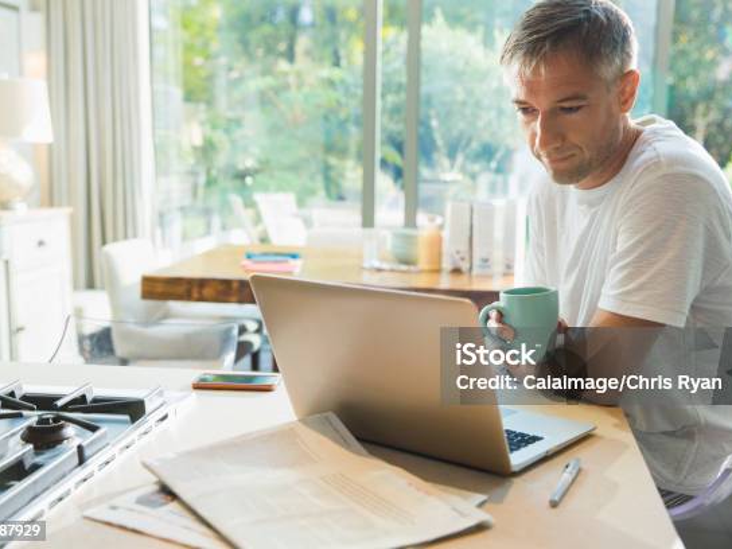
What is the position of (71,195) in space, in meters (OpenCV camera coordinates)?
(-1.98, -0.53, 5.39)

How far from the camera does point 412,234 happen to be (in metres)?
2.91

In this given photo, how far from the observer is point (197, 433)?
3.27 feet

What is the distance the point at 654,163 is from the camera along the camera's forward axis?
1.24 metres

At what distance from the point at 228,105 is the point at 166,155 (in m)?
0.58

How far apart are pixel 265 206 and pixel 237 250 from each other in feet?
6.13

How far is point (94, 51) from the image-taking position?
5.29 meters

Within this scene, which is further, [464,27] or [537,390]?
[464,27]

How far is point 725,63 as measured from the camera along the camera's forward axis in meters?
4.81

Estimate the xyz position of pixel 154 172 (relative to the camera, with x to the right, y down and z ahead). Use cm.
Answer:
(-147, -70, 555)

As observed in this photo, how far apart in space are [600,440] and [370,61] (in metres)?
4.39

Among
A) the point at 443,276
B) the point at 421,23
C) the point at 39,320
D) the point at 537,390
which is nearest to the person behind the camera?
the point at 537,390

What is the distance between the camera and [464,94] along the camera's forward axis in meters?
5.08

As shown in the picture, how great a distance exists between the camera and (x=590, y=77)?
1293 millimetres

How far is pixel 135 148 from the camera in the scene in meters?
5.35

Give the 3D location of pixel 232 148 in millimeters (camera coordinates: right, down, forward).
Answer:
(-913, -857, 5461)

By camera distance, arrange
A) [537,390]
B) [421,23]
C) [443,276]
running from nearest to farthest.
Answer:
[537,390] → [443,276] → [421,23]

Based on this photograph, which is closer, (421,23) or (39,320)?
(39,320)

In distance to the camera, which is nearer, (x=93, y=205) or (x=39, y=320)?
(x=39, y=320)

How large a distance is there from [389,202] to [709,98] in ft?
6.73

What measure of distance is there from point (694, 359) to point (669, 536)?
0.64m

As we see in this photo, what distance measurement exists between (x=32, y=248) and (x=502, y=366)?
129 inches

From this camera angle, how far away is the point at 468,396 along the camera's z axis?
0.79 metres
